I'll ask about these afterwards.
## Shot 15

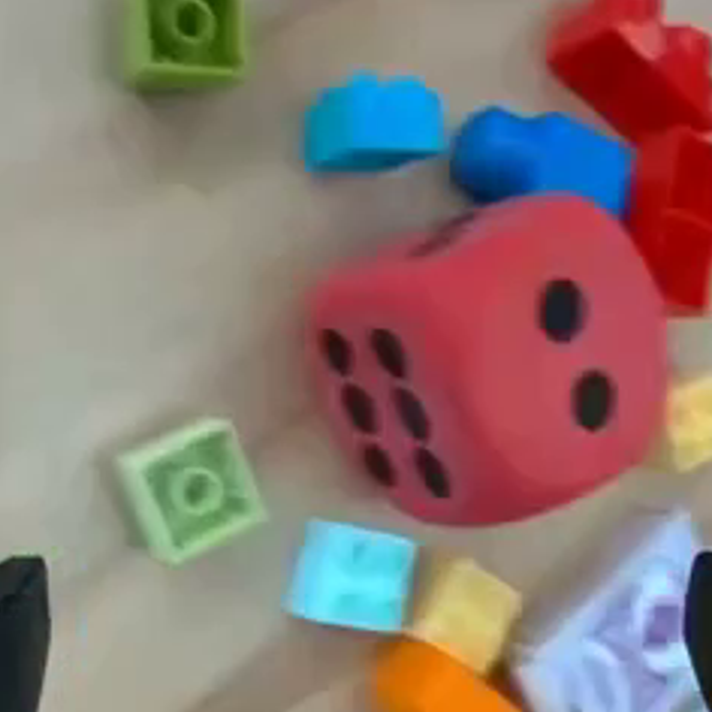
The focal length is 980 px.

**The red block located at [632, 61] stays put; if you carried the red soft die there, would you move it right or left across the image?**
right

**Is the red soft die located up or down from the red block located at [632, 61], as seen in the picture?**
down

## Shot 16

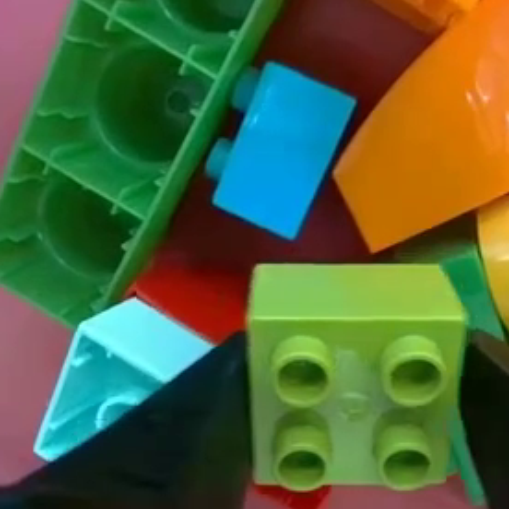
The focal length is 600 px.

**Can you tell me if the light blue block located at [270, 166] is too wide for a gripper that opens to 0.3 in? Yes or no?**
Yes.

